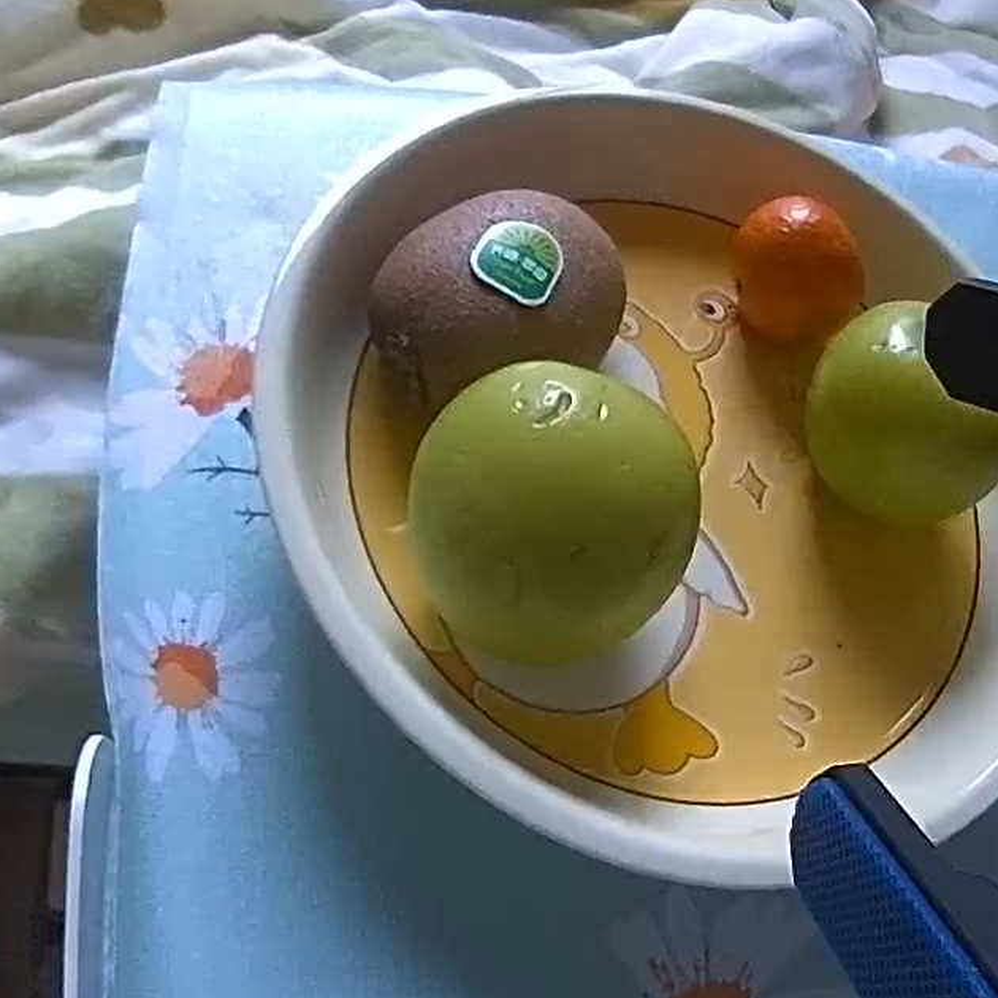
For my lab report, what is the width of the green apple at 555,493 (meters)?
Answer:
0.051 meters
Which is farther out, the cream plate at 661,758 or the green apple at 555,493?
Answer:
The cream plate
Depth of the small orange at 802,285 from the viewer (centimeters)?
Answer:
21.8 centimeters
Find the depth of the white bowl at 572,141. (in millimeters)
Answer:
243 millimeters
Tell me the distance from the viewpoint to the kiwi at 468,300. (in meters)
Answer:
0.193 meters
